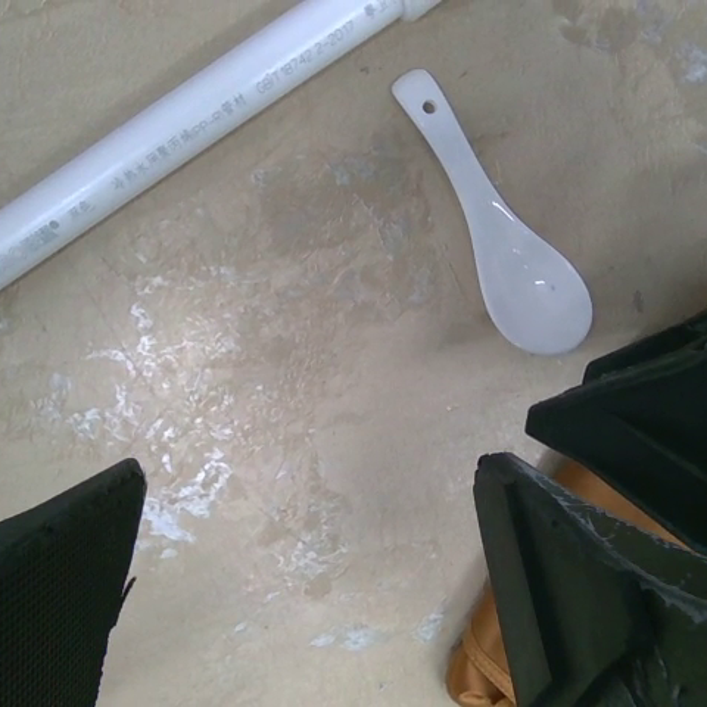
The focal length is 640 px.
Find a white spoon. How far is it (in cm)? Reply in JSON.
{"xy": [536, 295], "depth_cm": 28.9}
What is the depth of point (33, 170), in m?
0.269
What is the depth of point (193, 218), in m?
0.278
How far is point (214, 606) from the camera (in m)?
0.313
